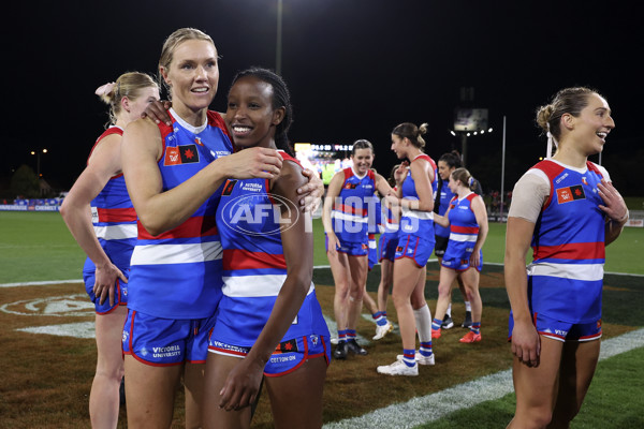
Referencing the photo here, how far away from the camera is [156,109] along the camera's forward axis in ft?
8.44

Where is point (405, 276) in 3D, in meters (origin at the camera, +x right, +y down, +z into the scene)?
(0.85, 0.63, 5.94)

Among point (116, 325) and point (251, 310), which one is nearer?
point (251, 310)

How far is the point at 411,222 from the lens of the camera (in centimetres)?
621

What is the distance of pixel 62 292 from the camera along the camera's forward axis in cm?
1026

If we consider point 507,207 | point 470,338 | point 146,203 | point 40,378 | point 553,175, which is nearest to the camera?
point 146,203

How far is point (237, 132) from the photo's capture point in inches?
94.7

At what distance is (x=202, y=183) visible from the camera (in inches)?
80.9

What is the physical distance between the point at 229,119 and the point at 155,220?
1.75 feet

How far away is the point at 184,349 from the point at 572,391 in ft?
6.90

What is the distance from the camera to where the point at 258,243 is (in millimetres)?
2354

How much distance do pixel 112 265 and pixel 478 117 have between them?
183 ft

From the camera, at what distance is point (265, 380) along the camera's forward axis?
233 centimetres

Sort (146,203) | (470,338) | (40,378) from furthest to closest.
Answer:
(470,338) > (40,378) > (146,203)

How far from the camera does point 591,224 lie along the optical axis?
3.14 meters

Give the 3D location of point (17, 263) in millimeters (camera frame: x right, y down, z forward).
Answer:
(-7646, 1227, 14641)

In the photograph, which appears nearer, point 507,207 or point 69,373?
point 69,373

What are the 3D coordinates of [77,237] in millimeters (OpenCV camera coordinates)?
(-1418, 134, 3383)

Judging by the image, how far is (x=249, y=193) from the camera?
235 centimetres

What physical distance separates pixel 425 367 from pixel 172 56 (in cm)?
456

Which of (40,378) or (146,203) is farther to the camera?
(40,378)

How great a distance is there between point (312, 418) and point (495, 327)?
645 cm

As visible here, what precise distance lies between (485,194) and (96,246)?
7391 centimetres
